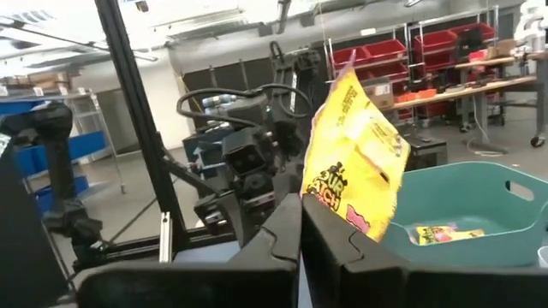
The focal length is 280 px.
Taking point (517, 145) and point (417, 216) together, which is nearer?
point (417, 216)

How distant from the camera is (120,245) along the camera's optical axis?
72.5cm

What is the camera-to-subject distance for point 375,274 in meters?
0.046

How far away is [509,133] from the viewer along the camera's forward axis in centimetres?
339.1

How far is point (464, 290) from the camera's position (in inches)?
1.42

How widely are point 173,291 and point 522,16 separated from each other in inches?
159.28

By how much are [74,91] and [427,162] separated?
15.389 feet

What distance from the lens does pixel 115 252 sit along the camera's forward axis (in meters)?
0.694

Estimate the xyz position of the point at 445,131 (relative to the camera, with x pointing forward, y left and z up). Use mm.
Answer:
(4010, -2463, 346)

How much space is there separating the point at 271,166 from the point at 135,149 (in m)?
5.099

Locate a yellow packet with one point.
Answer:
[355,154]

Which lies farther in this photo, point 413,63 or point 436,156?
point 413,63

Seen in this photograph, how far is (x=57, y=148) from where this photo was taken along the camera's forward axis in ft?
2.139

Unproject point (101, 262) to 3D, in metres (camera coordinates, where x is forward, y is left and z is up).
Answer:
(0.684, 0.433, -0.266)

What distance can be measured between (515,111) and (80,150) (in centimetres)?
569.4

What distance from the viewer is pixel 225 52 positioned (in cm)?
479.4

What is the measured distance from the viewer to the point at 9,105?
8.714ft

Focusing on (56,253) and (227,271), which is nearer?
(227,271)
